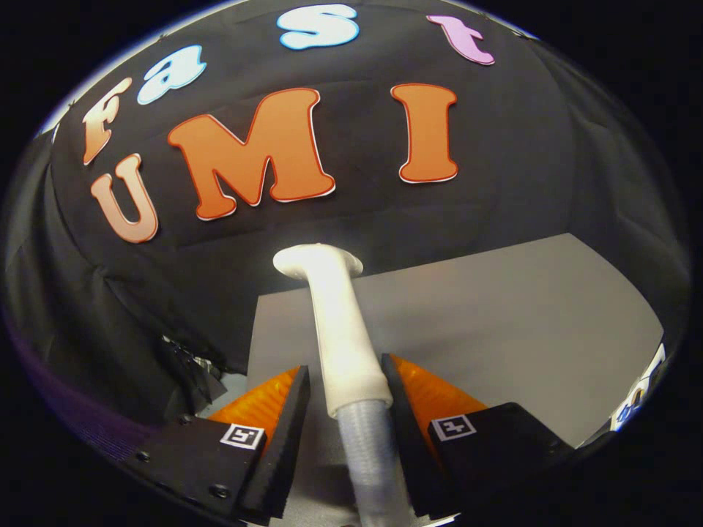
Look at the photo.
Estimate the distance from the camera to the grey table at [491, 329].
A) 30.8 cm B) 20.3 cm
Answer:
B
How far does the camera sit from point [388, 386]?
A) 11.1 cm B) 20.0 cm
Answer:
A
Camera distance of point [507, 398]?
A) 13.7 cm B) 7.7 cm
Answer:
A
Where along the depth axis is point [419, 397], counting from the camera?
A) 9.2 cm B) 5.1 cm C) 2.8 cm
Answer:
A
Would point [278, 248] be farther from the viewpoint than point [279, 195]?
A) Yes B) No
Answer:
A
